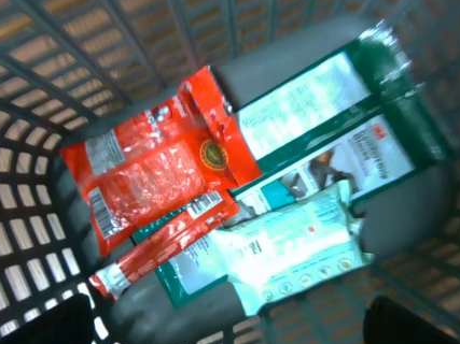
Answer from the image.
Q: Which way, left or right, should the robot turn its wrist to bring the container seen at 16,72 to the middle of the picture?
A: Left
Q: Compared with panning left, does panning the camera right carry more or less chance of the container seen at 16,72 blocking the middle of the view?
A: Less
